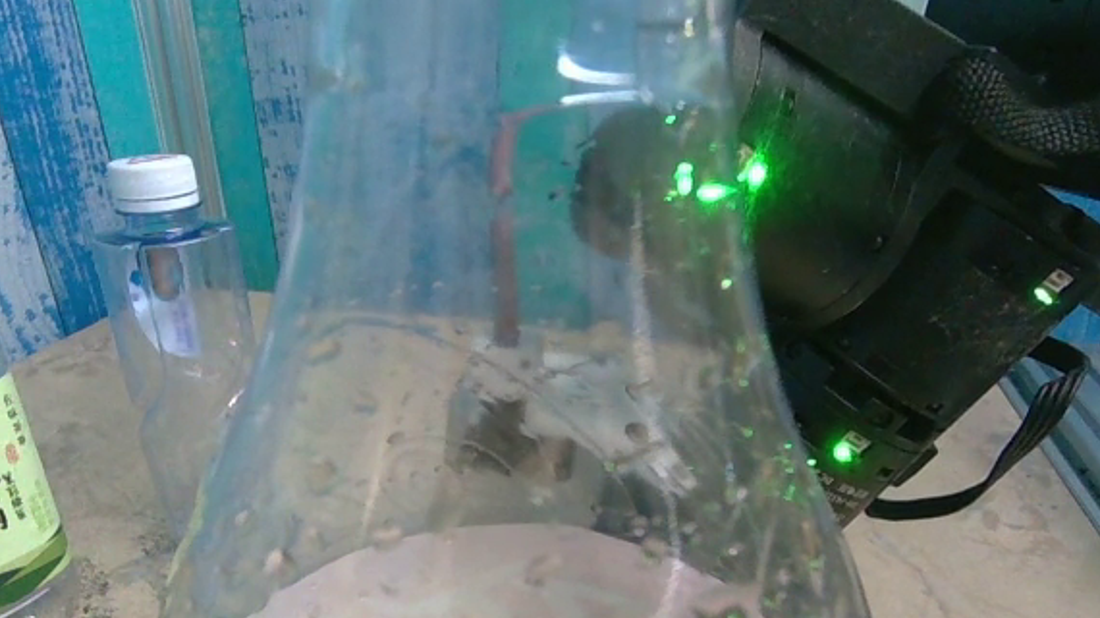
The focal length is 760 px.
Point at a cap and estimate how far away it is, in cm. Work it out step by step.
Location: (143, 182)
Edges: (109, 183), (195, 183)
Size in pixels = 195 − 109 = 86 px
Real size ≈ 3.2 cm
Depth = focal length × real size / size in pixels = 760 × 3.2 / 86 = 28.3 cm
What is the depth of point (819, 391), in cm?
19.7
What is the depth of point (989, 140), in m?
0.158
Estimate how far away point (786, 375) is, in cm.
20.1
